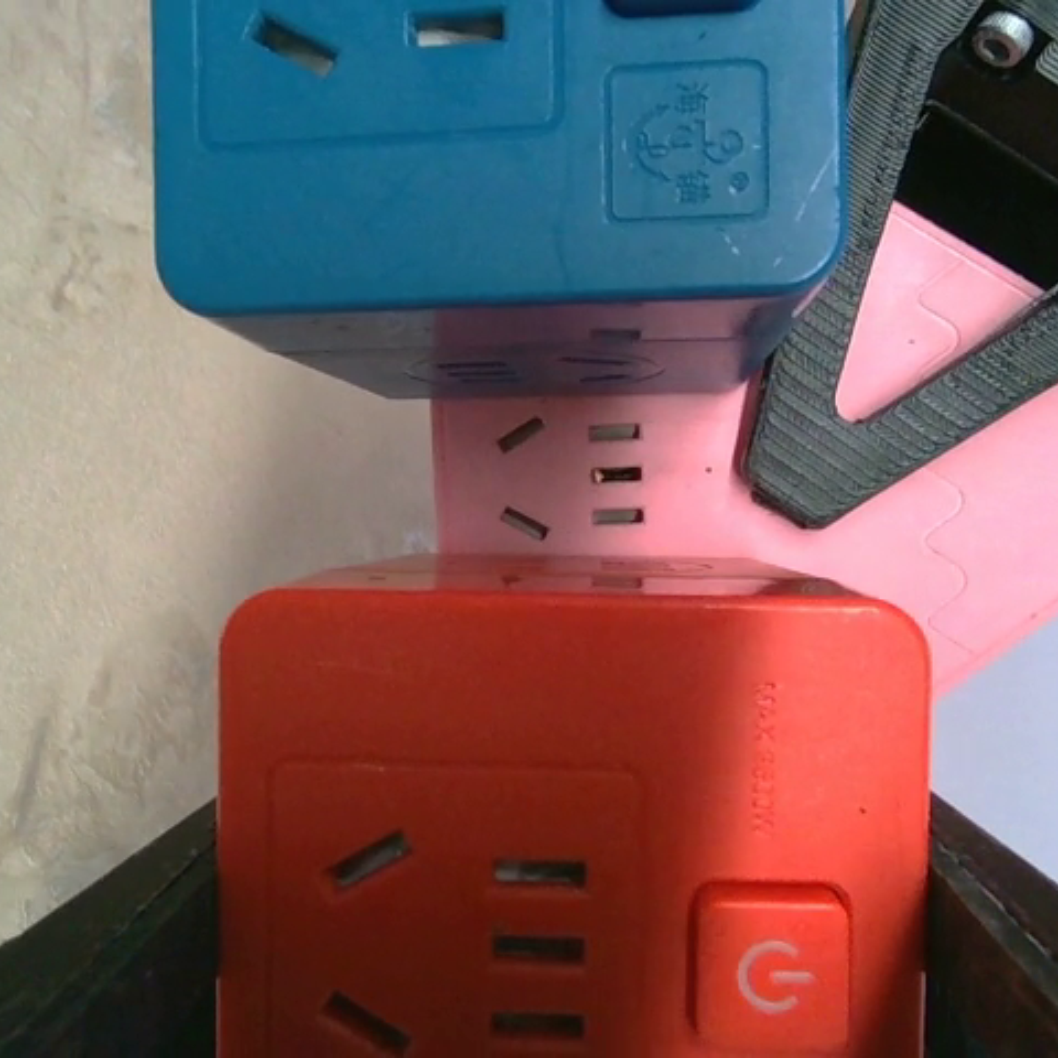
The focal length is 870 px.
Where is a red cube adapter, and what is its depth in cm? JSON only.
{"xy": [554, 805], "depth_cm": 6.8}
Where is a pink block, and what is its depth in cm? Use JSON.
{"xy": [1015, 523], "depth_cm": 12.5}
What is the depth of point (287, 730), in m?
0.070
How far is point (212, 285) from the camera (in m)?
0.072
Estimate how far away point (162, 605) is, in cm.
22.2
